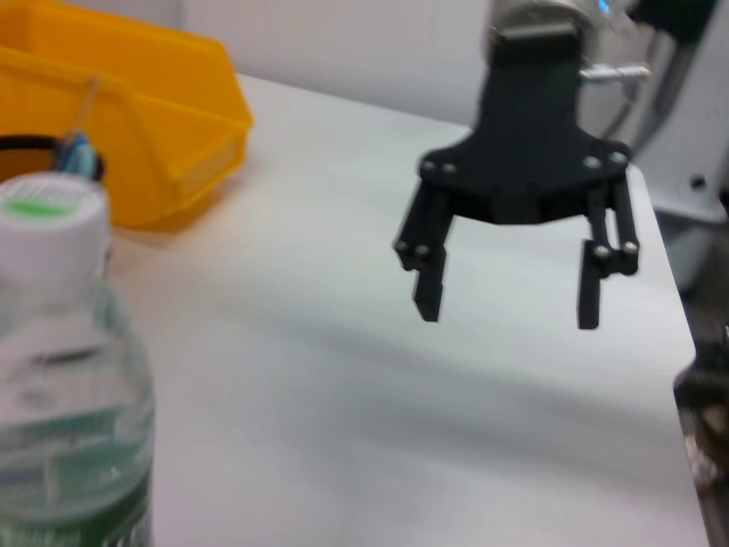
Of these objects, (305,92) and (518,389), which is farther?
(305,92)

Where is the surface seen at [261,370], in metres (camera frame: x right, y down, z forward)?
(-0.058, 0.057, 0.419)

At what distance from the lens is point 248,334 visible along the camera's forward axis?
448 millimetres

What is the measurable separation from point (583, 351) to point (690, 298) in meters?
1.87

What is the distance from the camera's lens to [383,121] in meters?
0.84

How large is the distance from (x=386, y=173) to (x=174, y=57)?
0.765 ft

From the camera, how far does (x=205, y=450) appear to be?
360 mm

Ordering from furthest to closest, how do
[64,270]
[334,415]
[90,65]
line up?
[90,65] > [334,415] > [64,270]

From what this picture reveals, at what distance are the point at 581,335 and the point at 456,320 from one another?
93 millimetres

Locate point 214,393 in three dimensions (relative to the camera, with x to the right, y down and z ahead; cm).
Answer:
(-8.1, 6.7, 39.7)

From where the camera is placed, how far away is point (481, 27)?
85.4 cm

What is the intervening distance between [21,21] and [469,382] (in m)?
0.48

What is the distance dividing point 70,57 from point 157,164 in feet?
0.66

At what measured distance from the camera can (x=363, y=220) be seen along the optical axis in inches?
23.99

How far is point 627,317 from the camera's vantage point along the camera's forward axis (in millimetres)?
538

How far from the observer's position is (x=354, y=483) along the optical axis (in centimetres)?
35.6

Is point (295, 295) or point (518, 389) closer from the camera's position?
point (518, 389)

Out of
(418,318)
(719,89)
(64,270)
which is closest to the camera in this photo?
(64,270)

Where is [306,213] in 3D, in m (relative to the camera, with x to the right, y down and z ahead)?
(-0.044, -0.055, 0.603)

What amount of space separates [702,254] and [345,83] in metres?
1.64

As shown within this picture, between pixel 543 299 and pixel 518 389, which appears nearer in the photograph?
pixel 518 389

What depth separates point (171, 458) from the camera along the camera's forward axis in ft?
1.16

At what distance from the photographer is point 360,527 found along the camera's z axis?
0.34 metres
